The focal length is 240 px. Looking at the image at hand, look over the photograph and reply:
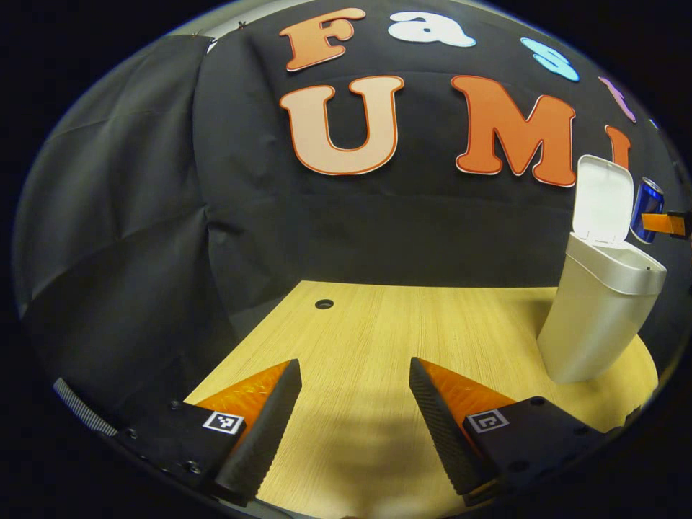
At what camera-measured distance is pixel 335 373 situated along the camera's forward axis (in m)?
0.290

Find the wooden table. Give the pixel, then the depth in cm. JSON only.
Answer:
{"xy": [398, 339], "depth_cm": 35.4}

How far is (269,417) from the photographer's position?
7.3 cm

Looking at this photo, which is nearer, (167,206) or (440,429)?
(440,429)

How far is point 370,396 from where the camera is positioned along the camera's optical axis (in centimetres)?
24.8

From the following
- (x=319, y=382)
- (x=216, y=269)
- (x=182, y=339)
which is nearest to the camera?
(x=319, y=382)

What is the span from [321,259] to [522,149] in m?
0.464

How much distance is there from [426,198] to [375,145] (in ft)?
0.442

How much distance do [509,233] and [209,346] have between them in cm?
70.4

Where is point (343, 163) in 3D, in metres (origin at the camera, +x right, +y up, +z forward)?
(-0.006, 0.188, 0.368)

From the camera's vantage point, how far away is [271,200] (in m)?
0.418

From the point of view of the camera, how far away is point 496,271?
394mm

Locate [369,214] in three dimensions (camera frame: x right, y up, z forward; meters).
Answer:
(0.041, 0.091, 0.399)

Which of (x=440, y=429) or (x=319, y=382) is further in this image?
(x=319, y=382)

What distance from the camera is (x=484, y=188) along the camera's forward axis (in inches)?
13.00

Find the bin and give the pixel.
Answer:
(597, 317)

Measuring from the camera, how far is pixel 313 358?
0.321 metres

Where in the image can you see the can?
(647, 205)

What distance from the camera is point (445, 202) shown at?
14.12 inches

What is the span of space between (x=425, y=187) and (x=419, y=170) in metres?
0.034
